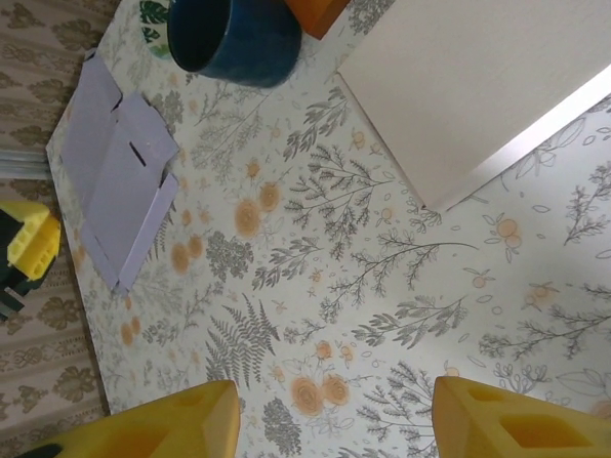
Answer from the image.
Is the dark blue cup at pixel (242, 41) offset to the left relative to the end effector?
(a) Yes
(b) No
(a)
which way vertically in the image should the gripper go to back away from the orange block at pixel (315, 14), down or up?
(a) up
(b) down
(b)
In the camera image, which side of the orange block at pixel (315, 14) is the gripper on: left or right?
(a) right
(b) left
(a)
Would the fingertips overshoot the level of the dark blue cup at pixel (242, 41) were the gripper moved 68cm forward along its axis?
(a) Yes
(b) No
(a)
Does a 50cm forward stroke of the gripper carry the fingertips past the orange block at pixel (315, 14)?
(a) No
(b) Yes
(b)
